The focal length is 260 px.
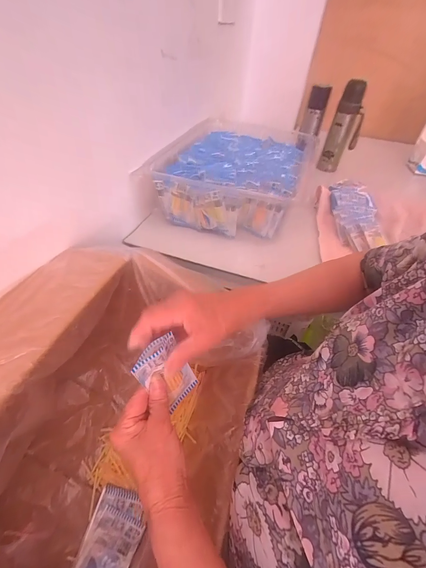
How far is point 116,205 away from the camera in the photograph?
1.942 feet

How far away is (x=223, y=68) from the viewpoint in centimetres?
95.0

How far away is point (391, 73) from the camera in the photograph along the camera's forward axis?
1.044 m

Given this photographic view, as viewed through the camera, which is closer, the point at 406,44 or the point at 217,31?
the point at 217,31

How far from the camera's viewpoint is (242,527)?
0.822ft

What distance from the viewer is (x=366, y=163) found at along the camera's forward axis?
1215 millimetres

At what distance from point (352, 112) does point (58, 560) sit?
118.5 centimetres

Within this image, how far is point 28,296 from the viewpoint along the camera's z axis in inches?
13.05

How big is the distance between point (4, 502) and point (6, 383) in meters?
0.278

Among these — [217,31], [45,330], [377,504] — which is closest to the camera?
[377,504]

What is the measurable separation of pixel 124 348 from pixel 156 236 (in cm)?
25.5

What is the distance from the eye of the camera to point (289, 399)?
0.263m

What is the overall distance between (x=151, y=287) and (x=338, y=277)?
0.916 feet

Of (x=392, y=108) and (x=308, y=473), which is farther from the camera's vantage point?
(x=392, y=108)

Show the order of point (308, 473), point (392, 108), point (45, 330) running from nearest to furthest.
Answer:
point (308, 473) → point (45, 330) → point (392, 108)

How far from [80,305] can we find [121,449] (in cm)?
16.7

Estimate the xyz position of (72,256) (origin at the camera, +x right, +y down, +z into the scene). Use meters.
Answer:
(-0.217, -0.043, 0.395)

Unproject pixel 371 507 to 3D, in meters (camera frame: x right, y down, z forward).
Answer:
(0.098, 0.139, 0.159)

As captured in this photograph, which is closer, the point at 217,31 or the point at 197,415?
the point at 197,415

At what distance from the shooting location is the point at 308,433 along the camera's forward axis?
9.04 inches

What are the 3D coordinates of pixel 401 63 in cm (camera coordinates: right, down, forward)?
(76.2, -88.9, 103.0)

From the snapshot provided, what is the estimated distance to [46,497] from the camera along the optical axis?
396 millimetres

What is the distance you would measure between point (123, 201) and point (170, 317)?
411 mm
